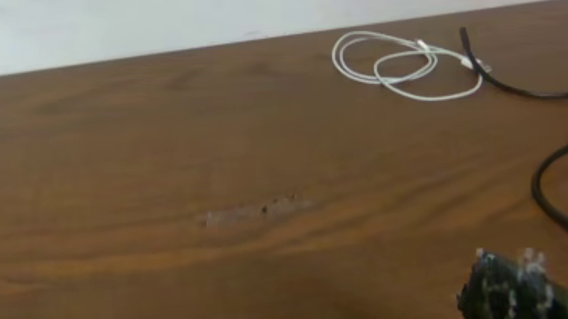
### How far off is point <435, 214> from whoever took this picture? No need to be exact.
~36 cm

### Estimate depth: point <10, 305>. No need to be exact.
~29 cm

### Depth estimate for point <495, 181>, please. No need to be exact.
~39 cm

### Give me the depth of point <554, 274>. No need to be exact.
~32 cm

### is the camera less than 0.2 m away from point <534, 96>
No

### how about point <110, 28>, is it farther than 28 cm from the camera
Yes

